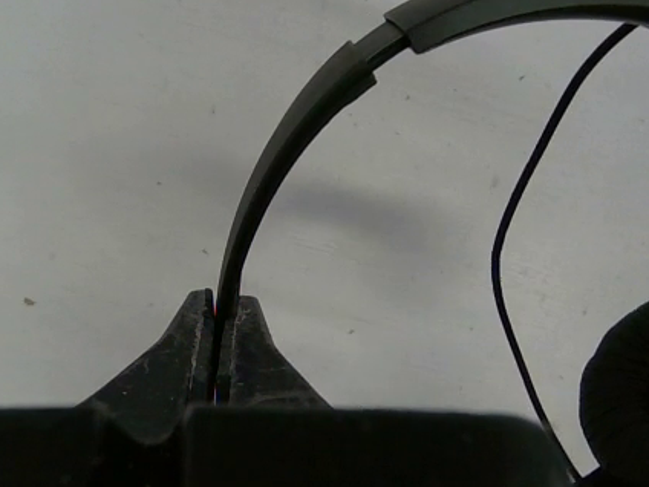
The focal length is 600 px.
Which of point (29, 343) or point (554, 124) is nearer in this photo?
point (29, 343)

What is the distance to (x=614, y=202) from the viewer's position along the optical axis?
36.4cm

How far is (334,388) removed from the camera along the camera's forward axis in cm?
34.5

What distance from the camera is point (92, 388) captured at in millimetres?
331

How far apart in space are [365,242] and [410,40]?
24.9cm

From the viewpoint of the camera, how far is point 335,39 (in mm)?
353

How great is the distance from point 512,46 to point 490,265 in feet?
0.42

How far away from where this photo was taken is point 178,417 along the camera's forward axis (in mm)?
72

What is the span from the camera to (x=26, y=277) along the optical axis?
330 millimetres

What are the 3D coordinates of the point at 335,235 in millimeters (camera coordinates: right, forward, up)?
(6, 348, 5)

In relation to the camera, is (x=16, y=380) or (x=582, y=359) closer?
(x=16, y=380)

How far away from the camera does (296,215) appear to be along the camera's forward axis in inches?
13.64

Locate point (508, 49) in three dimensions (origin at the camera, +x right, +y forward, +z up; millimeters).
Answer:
(106, 362, 112)

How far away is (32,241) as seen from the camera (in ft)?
1.08

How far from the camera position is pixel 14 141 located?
332mm

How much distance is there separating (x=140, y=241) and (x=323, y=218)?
107 mm

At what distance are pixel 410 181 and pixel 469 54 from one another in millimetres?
82

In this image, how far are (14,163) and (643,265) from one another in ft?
1.21

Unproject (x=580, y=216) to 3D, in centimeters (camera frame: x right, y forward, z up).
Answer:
(14.5, 36.2, 1.5)

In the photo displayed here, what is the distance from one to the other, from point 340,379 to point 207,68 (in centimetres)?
19.5
